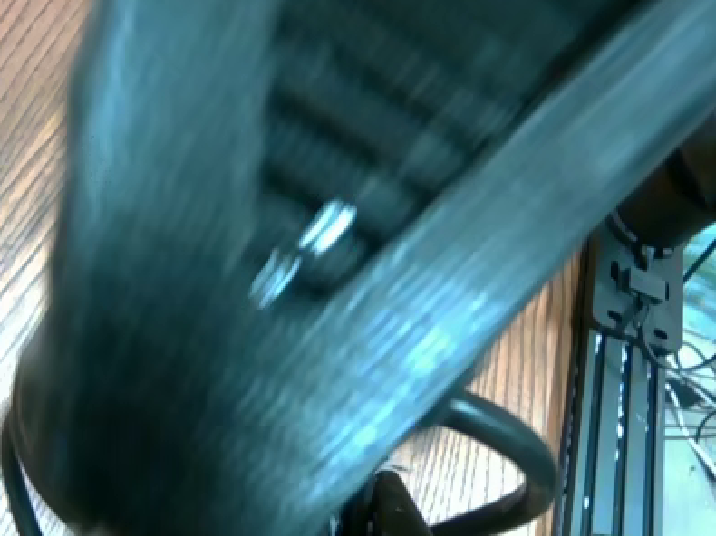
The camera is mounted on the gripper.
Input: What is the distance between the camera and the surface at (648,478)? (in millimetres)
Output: 350
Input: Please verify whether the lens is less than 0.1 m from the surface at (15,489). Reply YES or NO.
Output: NO
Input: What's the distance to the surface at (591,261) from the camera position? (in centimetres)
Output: 41.0
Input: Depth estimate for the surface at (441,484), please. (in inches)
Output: 13.1
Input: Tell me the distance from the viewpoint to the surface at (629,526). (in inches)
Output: 13.0
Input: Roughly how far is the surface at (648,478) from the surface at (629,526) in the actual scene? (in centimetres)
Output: 3.4
